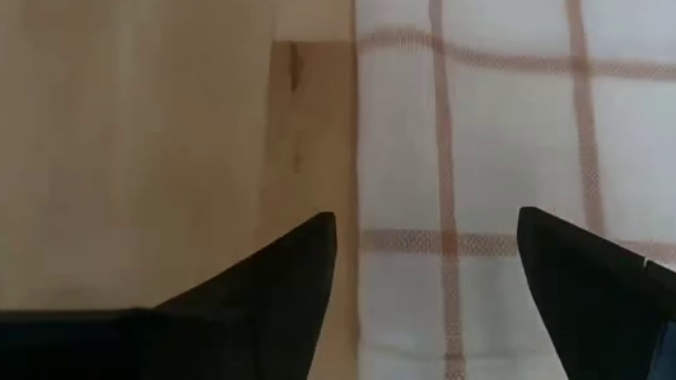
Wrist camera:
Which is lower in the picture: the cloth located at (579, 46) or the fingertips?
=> the fingertips
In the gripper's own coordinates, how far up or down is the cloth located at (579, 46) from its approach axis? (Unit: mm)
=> up: 41mm
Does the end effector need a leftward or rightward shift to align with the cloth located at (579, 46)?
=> right
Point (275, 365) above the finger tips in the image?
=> no
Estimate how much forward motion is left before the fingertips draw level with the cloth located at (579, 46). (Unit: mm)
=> 54mm
